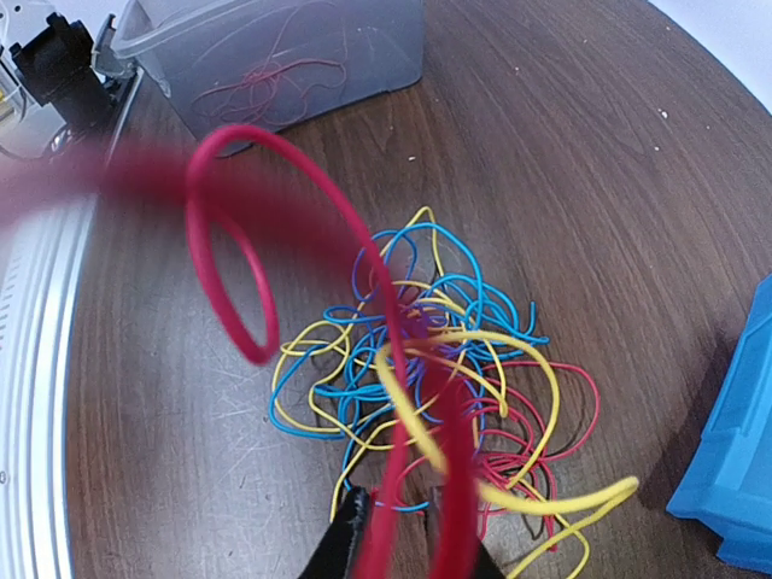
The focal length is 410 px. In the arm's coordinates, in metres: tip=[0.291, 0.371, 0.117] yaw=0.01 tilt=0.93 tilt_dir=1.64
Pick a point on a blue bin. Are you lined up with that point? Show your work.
Blue bin: at (730, 463)
Spot straight below the gripper: (417, 501)
Error right in the picture ~ 0.136 m
Error up in the picture ~ -0.006 m (as if seen from straight overhead; perspective puts the point's pixel above the landing spot)
Picture right, in the arm's axes = (cos(yaw), sin(yaw)) = (cos(0.01), sin(0.01)) = (1.000, 0.010)
Picture up, in the arm's axes = (-sin(yaw), cos(yaw)) = (-0.010, 1.000)
Move = error right * picture right + error up * picture up = 0.136 * (1.000, 0.010) + (-0.006) * (-0.010, 1.000) = (0.136, -0.005) m
New position = tip + move = (0.291, 0.371) + (0.136, -0.005) = (0.427, 0.366) m
Length of the move = sqrt(0.136**2 + (-0.005)**2) = 0.136 m
Lined up (within 0.02 m)? 0.136 >= 0.02, so no
